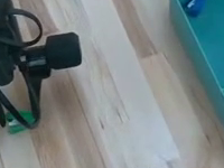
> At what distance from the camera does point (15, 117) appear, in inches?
17.6 inches
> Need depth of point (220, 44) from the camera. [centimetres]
53.4 centimetres
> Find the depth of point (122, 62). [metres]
0.524 metres
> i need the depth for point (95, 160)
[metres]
0.466 metres
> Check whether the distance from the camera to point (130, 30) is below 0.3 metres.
No
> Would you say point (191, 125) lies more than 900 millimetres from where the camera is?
No
